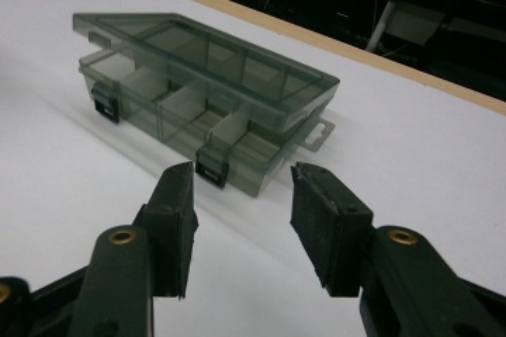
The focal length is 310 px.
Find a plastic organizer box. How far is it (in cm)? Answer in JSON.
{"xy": [242, 170], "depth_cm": 22.1}
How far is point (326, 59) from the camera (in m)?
0.396
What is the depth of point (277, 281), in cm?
19.4
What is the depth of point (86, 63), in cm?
27.0
